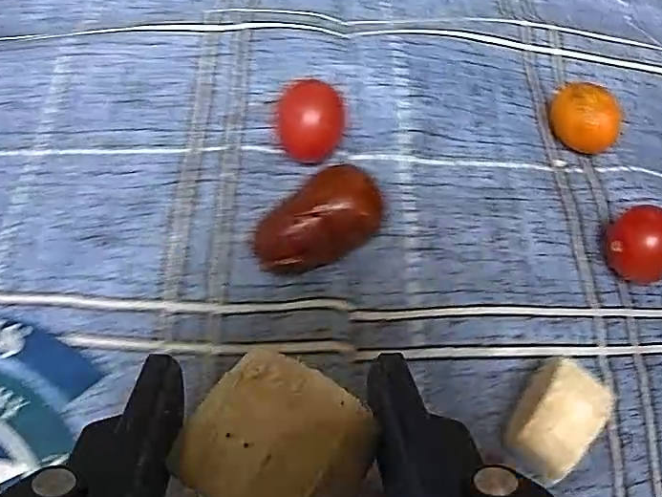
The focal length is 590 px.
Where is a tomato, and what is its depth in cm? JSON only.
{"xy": [309, 111], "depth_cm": 21.7}
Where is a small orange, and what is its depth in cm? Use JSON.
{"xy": [586, 111], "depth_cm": 22.0}
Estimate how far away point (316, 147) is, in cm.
22.0
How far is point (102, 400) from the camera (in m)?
0.17
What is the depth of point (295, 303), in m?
0.19
